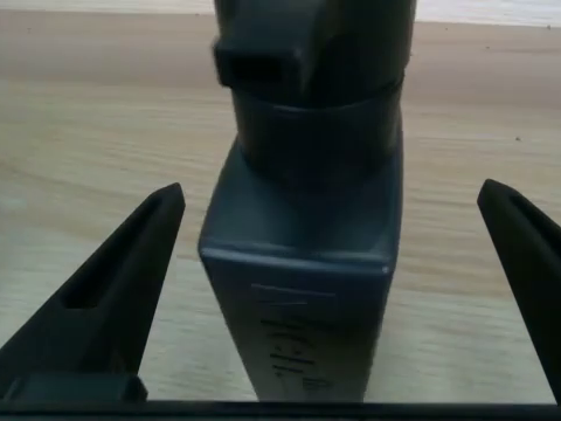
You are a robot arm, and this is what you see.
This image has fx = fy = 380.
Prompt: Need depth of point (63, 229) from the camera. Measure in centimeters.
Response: Around 21.9 centimeters.

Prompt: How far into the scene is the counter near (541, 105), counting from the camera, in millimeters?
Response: Roughly 269 millimeters from the viewpoint.

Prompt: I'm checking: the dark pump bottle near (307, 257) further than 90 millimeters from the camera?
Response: No.

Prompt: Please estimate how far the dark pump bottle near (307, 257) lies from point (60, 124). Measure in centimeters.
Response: Around 28.8 centimeters.

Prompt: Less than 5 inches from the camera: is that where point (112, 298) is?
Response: Yes.

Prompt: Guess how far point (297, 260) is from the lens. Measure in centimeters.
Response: I'd say 6.8 centimeters.

